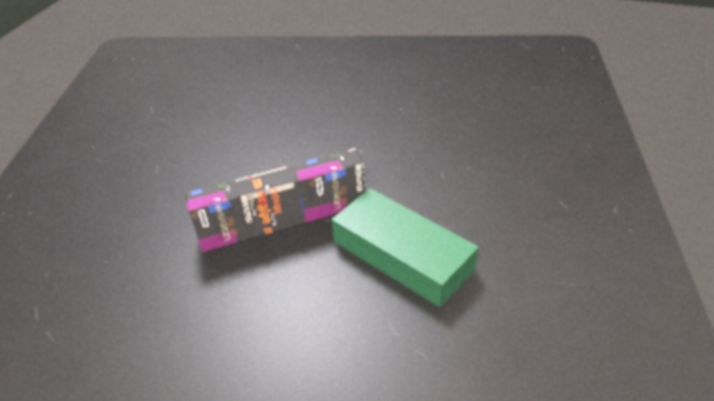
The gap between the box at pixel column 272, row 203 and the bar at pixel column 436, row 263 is 0.5 cm.
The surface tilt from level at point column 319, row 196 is 90 deg.
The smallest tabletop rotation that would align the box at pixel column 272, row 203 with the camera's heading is 72 deg.
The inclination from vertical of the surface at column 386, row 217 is 90 deg.
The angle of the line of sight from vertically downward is 47 deg.
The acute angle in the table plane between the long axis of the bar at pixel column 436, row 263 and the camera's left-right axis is 41 deg.
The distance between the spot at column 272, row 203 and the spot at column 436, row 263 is 8.9 cm.
